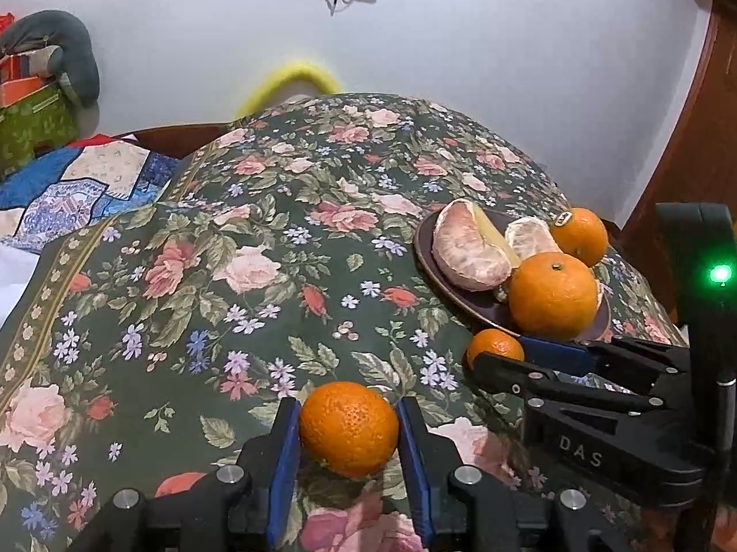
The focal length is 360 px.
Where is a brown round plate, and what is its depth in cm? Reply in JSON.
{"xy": [472, 307], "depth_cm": 25.4}
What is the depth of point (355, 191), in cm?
37.3
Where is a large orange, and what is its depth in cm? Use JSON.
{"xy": [348, 426], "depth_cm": 10.2}
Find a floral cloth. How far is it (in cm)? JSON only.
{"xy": [155, 340], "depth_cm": 19.5}
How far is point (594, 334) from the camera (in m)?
0.238
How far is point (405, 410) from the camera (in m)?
0.109
